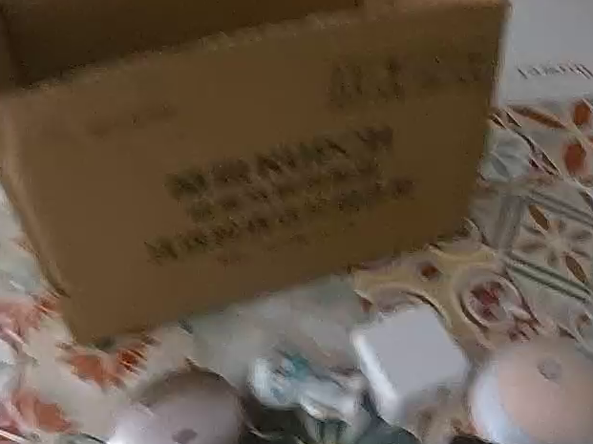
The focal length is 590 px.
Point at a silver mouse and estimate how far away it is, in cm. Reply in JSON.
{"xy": [178, 438], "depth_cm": 24.1}
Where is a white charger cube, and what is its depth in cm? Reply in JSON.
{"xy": [408, 361], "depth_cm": 25.7}
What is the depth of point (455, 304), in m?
0.311
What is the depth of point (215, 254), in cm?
27.9
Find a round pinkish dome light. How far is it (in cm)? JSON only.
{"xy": [540, 405], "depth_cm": 23.2}
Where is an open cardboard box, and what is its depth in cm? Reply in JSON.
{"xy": [242, 116], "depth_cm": 22.5}
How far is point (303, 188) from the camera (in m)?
0.265
